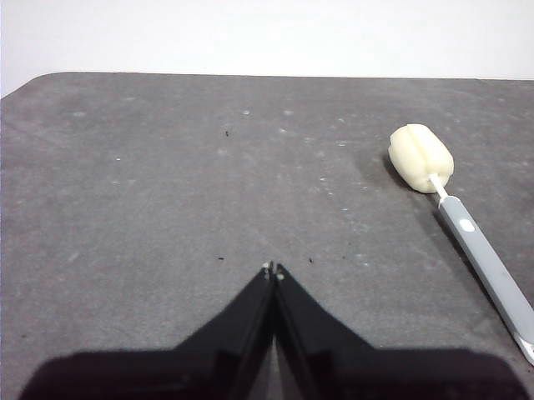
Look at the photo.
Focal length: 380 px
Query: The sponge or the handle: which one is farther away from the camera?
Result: sponge
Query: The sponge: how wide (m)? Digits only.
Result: 0.052
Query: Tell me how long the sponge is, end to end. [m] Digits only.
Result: 0.082
